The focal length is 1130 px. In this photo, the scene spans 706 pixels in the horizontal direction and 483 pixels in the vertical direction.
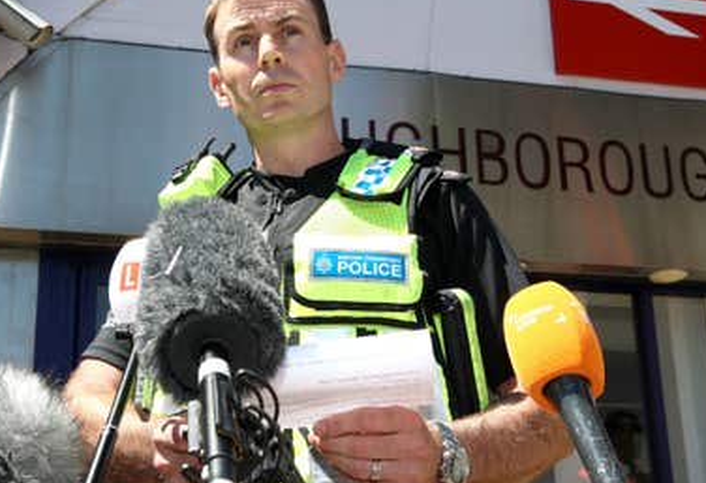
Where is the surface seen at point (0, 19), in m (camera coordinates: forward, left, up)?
(5.05, 1.52, 0.96)

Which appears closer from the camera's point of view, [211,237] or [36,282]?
[211,237]

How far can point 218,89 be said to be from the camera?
2.48m

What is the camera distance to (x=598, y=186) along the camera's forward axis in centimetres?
573

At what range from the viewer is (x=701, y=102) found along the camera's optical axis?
605cm

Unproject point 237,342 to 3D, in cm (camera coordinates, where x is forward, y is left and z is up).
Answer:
(126, 13, -11)

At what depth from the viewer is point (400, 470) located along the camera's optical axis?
156 centimetres

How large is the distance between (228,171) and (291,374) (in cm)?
84

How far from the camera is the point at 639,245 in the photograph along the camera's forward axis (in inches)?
225

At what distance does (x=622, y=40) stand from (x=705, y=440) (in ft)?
7.16

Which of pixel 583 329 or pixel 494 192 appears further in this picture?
pixel 494 192

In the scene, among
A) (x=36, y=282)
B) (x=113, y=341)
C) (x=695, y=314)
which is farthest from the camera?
(x=695, y=314)

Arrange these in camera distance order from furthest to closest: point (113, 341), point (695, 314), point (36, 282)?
point (695, 314)
point (36, 282)
point (113, 341)

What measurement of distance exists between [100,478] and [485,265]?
96 centimetres

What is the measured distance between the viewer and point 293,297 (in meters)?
1.89

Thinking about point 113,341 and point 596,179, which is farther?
point 596,179

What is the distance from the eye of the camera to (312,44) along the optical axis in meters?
2.32

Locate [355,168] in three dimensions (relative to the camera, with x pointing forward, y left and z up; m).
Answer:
(2.15, -0.01, 0.14)

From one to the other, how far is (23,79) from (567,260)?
2684mm

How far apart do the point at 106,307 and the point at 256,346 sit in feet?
13.2

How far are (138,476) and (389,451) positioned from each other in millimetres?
525

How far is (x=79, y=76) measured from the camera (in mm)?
5258

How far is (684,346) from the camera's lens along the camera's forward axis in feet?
19.7
